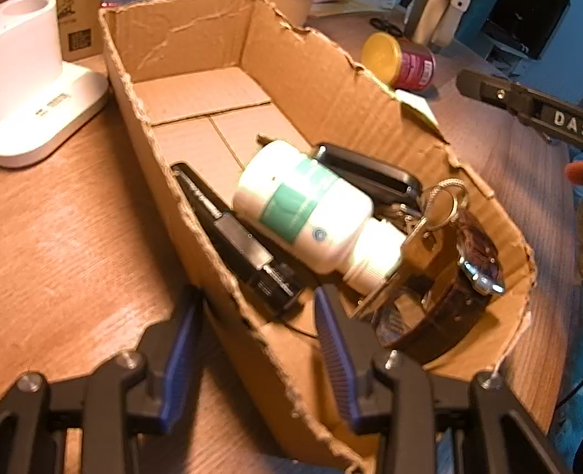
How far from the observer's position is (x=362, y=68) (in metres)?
0.173

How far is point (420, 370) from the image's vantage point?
0.254 ft

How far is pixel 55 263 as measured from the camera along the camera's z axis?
12.9 centimetres

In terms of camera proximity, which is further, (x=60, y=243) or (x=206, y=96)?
(x=206, y=96)

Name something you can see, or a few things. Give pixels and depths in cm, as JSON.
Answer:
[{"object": "torn brown cardboard box", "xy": [313, 74], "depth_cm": 20.0}, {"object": "green label", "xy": [302, 208], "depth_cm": 13.8}, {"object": "dark-strapped wristwatch", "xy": [452, 291], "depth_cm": 10.8}]

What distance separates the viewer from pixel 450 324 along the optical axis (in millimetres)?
111

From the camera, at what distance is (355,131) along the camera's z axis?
19.2 cm

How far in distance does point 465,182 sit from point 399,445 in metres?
0.127

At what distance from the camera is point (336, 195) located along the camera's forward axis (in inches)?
5.57

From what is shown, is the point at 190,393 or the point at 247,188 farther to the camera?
the point at 247,188

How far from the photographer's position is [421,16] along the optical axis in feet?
1.360

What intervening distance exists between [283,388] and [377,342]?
3.0 cm

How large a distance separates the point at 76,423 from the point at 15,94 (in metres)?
0.199

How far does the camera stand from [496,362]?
92mm

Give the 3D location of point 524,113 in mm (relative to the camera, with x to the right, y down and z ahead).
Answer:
(126, -61, 141)

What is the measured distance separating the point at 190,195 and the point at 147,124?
2.10 inches

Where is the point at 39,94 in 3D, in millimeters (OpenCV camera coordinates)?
(-166, -93, 166)

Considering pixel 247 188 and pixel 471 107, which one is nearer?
pixel 247 188
